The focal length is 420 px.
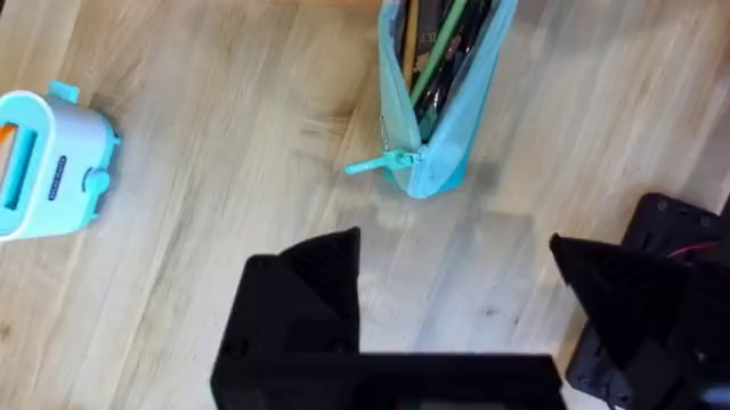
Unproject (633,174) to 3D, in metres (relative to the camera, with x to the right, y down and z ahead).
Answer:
(0.259, -0.033, 0.395)

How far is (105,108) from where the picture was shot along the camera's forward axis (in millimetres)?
450

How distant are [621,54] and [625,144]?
8.5cm

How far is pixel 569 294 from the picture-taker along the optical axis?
0.406 meters

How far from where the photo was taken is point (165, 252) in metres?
0.450

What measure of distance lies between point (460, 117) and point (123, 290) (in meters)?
0.400

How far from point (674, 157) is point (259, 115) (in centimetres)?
40.5

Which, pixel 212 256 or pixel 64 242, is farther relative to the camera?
pixel 64 242

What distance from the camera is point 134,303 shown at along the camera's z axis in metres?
0.459

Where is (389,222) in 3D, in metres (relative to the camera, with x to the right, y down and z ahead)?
(0.028, 0.014, 0.421)

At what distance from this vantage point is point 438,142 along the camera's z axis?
341 millimetres

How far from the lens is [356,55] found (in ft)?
1.365

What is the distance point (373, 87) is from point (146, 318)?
351 millimetres

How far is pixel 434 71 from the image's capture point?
36.8 centimetres

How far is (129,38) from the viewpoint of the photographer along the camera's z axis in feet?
1.448

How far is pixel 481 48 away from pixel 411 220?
170mm

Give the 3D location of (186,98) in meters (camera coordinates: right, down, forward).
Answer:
(-0.184, -0.117, 0.437)

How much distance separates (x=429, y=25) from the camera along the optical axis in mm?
377

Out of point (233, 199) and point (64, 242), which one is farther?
point (64, 242)

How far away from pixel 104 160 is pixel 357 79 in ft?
0.927

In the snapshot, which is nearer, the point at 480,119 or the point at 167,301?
the point at 480,119
